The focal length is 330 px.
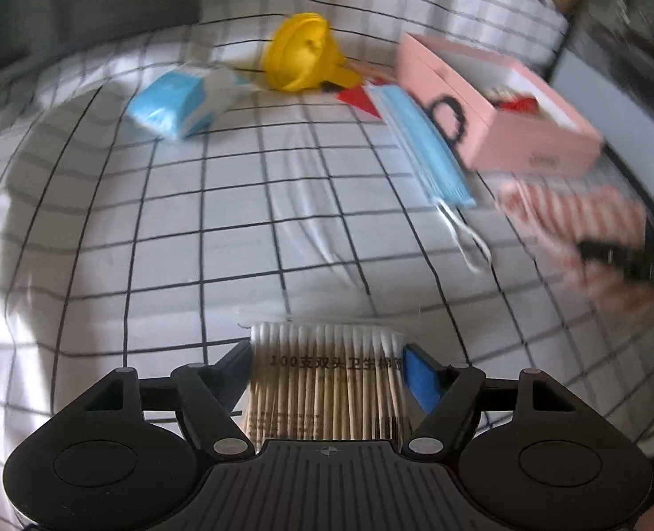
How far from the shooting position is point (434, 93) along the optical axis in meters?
0.305

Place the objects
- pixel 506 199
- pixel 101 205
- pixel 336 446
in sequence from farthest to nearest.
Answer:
pixel 506 199 → pixel 101 205 → pixel 336 446

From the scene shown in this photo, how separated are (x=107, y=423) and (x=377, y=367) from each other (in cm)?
10.1

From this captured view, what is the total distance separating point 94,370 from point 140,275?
0.228ft

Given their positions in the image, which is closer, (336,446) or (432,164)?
(336,446)

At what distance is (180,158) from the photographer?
254mm

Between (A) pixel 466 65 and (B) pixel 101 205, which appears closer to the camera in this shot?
(B) pixel 101 205

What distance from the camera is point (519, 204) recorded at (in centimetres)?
24.1

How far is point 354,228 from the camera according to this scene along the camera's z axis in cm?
22.6

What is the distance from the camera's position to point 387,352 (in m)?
0.132

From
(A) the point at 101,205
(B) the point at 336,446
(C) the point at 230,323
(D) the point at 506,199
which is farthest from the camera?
(D) the point at 506,199

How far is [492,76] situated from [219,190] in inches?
16.20

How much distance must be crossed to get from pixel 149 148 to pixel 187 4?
148 mm

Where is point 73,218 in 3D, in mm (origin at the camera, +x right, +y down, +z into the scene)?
(-200, -38, 203)

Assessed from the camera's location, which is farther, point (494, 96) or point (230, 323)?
point (494, 96)

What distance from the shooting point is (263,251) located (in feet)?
0.685

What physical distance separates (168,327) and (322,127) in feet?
0.728

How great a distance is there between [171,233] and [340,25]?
0.345m

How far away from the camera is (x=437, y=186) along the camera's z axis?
0.814ft

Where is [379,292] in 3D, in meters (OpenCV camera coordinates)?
(0.032, 0.016, 0.199)

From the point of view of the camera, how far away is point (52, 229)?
18.5 centimetres

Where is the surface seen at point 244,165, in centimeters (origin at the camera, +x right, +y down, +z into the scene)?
(-6.6, -8.1, 25.3)

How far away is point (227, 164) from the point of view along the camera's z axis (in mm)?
253
